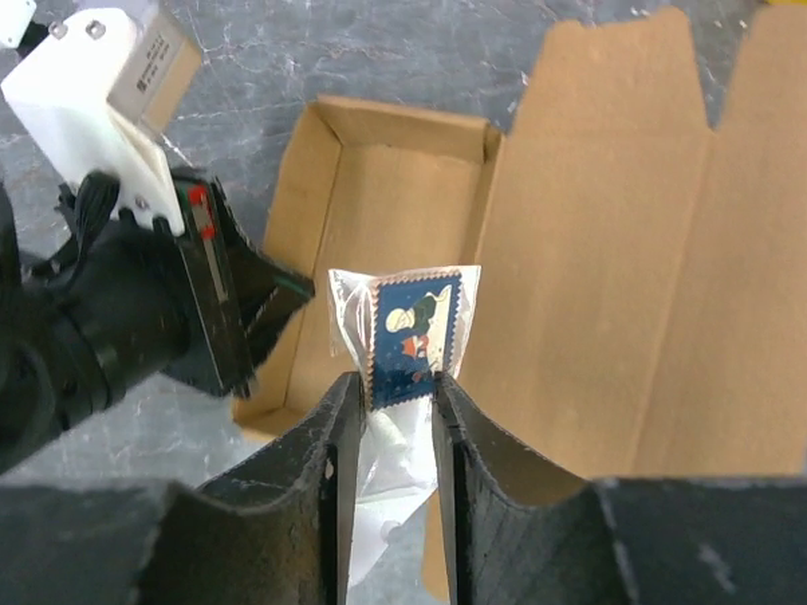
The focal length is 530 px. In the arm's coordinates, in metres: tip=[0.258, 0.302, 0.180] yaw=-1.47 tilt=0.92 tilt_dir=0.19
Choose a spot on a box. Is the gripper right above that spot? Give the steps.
Box: at (653, 248)
Going straight down, the gripper lands at: (394, 387)
Gap right in the image ~ 0.131 m
Gap up in the image ~ 0.064 m
Image right, in the arm's axes = (cos(yaw), sin(yaw)) = (cos(-1.47), sin(-1.47)) = (0.101, -0.995)
Image up, in the arm's axes = (-sin(yaw), cos(yaw)) = (0.995, 0.101)
Move = gap right * image right + gap up * image up = 0.131 * (0.101, -0.995) + 0.064 * (0.995, 0.101) = (0.077, -0.124) m
Goal = tip + move = (0.258, 0.302) + (0.077, -0.124) = (0.335, 0.178) m
Length of the move = sqrt(0.077**2 + (-0.124)**2) = 0.146 m
Lined up (within 0.02 m)? 0.146 >= 0.02, so no
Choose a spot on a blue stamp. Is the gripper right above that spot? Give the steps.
Blue stamp: at (414, 309)
Going straight down, the gripper lands at: (394, 387)
Gap right in the image ~ 0.007 m
Gap up in the image ~ 0.021 m
Image right, in the arm's axes = (cos(yaw), sin(yaw)) = (cos(-1.47), sin(-1.47)) = (0.101, -0.995)
Image up, in the arm's axes = (-sin(yaw), cos(yaw)) = (0.995, 0.101)
Move = gap right * image right + gap up * image up = 0.007 * (0.101, -0.995) + 0.021 * (0.995, 0.101) = (0.022, -0.005) m
Goal = tip + move = (0.258, 0.302) + (0.022, -0.005) = (0.280, 0.297) m
Length of the move = sqrt(0.022**2 + (-0.005)**2) = 0.023 m
Lined up (within 0.02 m)? 0.023 >= 0.02, so no
